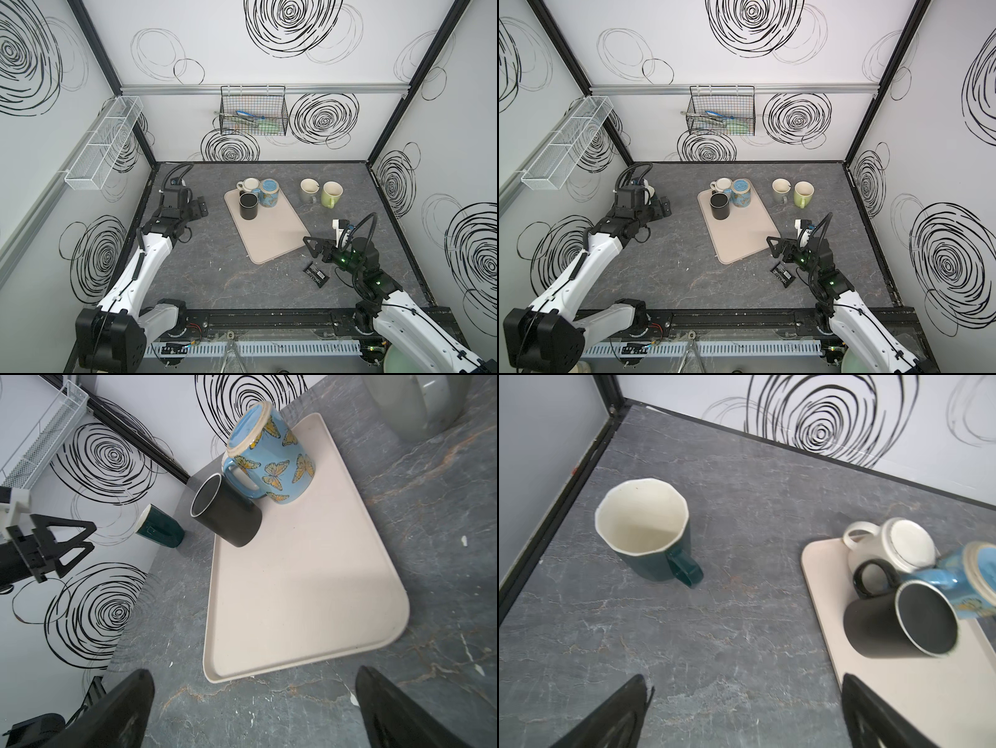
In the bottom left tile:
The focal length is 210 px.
From the hand camera's perspective, the blue butterfly mug near (272, 460) is offset from the gripper centerline by 68 mm up.
To center on the blue butterfly mug near (272, 460), the arm must translate right.
Only counting the approach direction, the blue butterfly mug near (272, 460) is forward of the fingertip plane by 248 mm.
